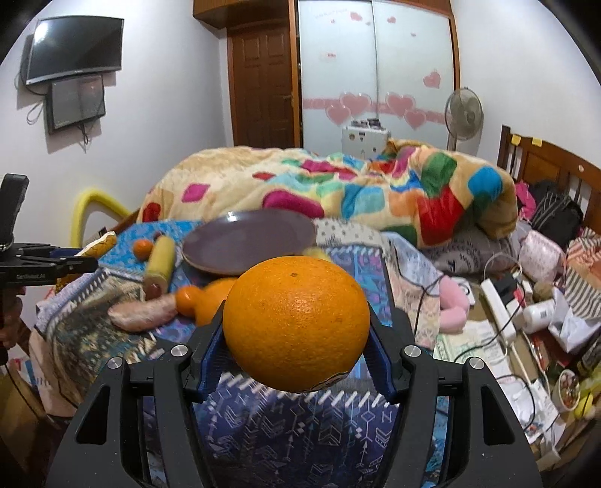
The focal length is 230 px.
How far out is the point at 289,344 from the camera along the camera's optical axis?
0.231 ft

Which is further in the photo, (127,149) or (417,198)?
(127,149)

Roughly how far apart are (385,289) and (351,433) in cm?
16.2

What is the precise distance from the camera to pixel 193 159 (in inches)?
31.96

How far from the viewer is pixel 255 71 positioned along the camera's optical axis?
84.06 inches

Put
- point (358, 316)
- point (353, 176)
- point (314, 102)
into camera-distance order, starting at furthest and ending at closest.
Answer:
point (314, 102), point (353, 176), point (358, 316)

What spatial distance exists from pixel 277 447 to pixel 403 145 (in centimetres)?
115.6

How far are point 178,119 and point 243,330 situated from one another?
7.410ft

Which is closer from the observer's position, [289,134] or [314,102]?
[314,102]

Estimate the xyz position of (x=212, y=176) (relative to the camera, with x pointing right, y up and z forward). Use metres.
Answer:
(-0.281, 0.251, 0.739)

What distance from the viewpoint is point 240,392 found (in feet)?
0.49

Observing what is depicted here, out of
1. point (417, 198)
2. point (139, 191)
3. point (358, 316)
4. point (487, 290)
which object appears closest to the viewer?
point (358, 316)

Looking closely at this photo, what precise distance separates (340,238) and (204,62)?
271.5 cm

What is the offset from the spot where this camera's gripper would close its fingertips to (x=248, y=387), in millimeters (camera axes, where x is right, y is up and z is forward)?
(-36, -70, 24)

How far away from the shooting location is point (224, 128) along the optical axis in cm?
257.1

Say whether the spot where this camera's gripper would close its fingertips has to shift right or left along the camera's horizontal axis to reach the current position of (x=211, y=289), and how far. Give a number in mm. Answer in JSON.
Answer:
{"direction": "left", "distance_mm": 68}

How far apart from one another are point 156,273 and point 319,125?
2.06 m

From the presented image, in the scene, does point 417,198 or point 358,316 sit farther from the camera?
point 417,198

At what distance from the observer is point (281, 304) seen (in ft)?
0.25

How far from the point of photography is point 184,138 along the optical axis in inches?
72.76

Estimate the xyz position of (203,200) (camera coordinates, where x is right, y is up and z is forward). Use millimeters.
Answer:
(-266, 144, 638)

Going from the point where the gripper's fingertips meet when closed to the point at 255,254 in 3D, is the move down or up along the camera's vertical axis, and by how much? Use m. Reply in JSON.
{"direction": "up", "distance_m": 0.029}

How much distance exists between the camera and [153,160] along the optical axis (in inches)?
58.26

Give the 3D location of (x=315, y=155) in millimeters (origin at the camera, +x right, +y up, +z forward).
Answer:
(110, 479, 1127)

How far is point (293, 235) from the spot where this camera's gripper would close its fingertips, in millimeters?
211

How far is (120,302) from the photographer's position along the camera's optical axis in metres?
0.23

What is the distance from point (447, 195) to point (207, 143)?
8.017ft
